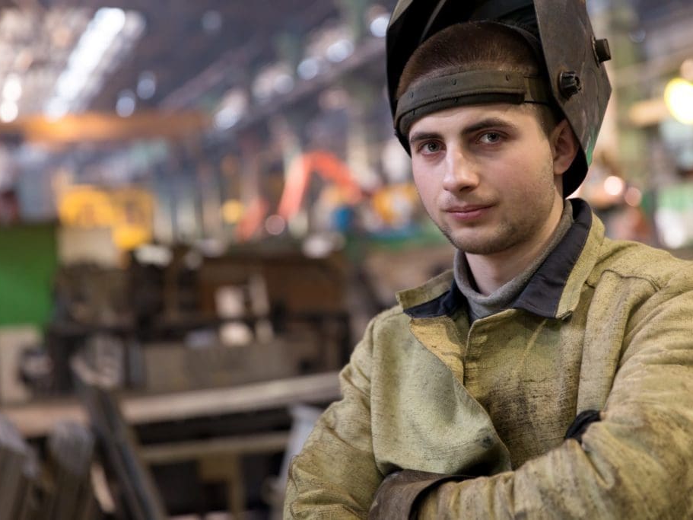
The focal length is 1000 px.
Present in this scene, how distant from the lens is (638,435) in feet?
4.45

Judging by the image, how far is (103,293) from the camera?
28.3ft

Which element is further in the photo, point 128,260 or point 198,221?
point 198,221

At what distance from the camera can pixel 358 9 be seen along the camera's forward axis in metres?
17.2

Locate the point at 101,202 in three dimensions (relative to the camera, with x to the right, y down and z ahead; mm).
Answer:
(-4926, -1147, 20099)

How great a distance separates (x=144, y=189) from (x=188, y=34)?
3667 mm

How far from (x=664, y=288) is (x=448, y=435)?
427mm

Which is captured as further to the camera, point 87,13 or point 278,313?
point 87,13

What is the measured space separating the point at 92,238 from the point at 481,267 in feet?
30.0

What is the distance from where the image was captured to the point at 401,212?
16.3 metres

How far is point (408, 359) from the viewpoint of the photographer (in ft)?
6.03

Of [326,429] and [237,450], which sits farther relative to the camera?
[237,450]

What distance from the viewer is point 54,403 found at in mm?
7352

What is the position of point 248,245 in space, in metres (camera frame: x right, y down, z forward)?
(-1.16, -0.17, 11.79)

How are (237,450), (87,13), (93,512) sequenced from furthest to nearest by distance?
(87,13) → (237,450) → (93,512)

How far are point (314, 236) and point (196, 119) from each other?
5.55 m

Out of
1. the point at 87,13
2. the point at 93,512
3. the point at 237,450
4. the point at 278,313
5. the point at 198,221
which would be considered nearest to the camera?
the point at 93,512

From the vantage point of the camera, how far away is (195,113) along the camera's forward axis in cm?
2026

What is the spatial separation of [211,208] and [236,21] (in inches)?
358

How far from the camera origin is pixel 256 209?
78.1 ft

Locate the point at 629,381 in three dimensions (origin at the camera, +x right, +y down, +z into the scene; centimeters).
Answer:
(41, 18, 144)

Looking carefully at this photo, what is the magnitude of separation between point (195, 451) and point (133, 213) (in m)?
15.4

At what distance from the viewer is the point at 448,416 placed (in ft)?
5.60
